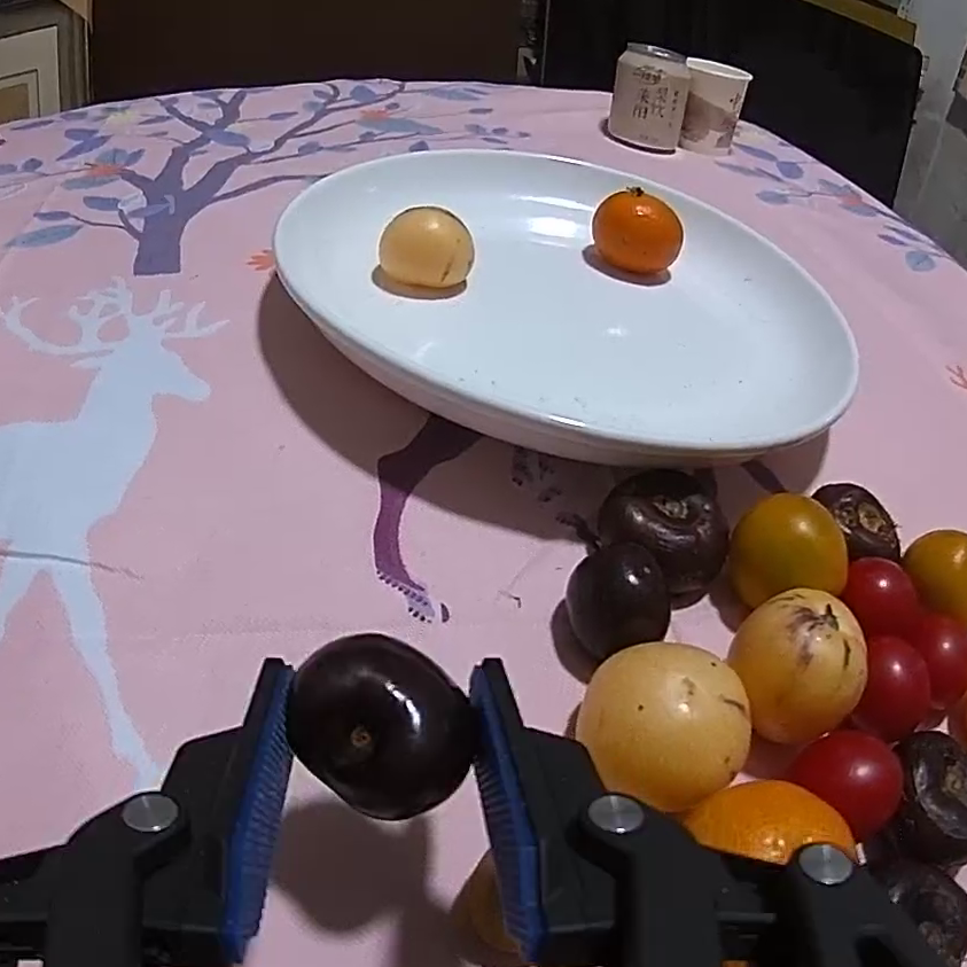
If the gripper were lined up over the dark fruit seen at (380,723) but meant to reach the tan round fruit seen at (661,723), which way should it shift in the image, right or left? right
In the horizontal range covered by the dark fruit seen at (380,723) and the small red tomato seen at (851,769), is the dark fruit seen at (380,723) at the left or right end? left
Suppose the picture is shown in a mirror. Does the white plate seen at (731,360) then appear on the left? yes
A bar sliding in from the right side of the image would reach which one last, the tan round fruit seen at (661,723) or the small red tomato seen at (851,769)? the tan round fruit
